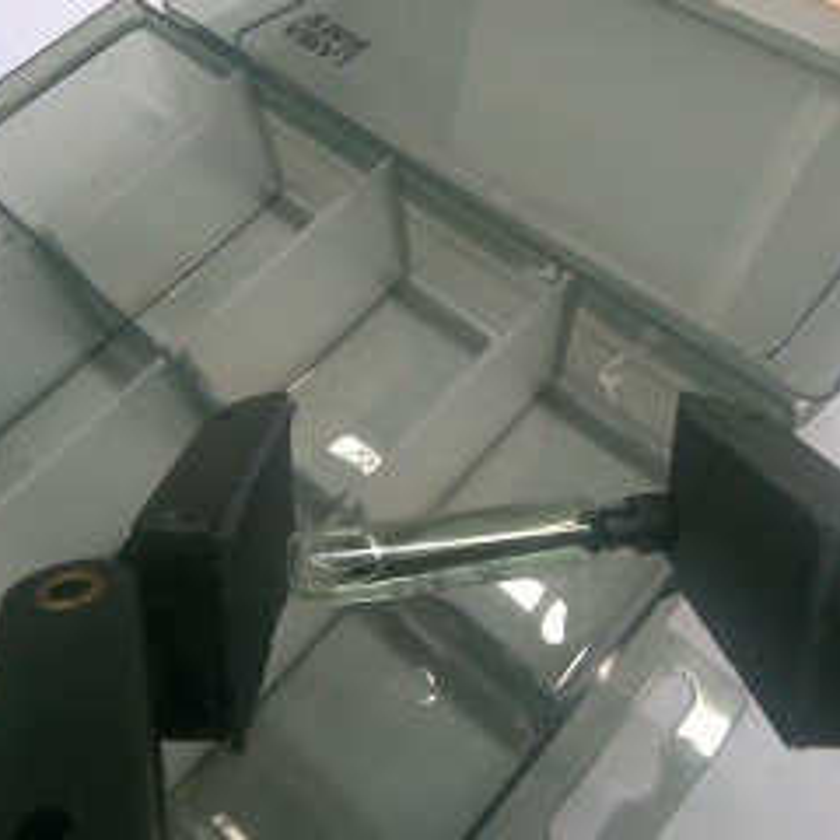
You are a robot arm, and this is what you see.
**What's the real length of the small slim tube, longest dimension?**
Approx. 0.033 metres.

